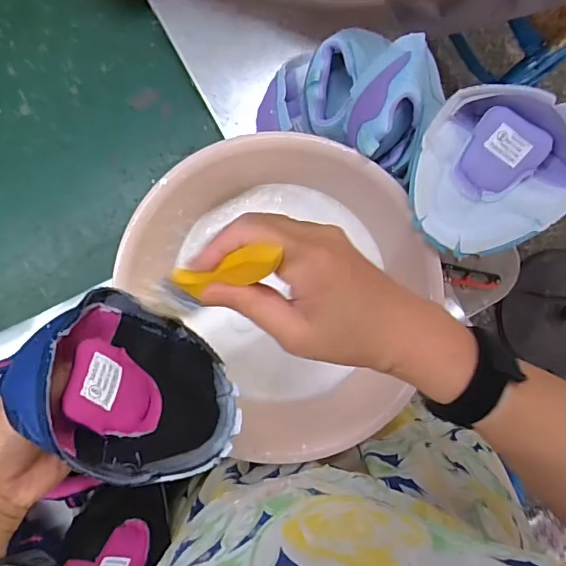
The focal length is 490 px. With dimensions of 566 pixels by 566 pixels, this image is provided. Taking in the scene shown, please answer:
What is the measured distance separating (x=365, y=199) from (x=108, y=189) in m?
0.33

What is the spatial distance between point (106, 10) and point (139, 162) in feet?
0.60

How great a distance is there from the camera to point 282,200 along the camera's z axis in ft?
1.83

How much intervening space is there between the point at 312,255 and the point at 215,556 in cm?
16.6

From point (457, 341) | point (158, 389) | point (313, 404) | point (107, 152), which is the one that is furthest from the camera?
point (107, 152)

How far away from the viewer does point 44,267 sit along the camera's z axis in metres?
0.62

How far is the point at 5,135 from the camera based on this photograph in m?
0.61

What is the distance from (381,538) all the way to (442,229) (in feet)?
0.97

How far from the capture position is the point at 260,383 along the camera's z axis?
0.56 metres

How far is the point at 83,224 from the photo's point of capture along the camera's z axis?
2.019 feet

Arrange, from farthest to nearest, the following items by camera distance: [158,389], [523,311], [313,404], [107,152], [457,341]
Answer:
1. [523,311]
2. [107,152]
3. [313,404]
4. [158,389]
5. [457,341]

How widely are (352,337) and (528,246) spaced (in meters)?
1.31

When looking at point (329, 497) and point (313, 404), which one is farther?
point (313, 404)

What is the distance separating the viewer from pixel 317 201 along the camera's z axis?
55.9 cm

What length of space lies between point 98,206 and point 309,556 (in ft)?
1.65

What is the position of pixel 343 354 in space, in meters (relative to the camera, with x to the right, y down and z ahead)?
(0.035, 0.040, 0.276)

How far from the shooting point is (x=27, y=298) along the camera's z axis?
2.053 feet

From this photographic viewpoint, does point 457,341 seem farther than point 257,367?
No

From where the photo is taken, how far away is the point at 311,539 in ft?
0.84

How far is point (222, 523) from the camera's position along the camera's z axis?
0.29 m

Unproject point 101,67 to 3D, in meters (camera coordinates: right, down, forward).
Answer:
(-0.224, -0.266, 0.601)

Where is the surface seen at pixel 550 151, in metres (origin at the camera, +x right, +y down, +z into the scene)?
(0.240, -0.118, 0.435)

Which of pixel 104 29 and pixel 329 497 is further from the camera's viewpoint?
pixel 104 29
